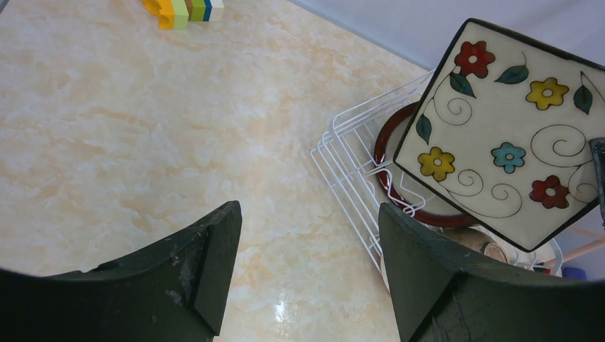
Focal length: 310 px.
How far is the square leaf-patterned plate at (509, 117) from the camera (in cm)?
35.3
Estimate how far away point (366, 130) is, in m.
0.57
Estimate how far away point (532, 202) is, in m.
0.36
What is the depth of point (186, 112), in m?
0.43
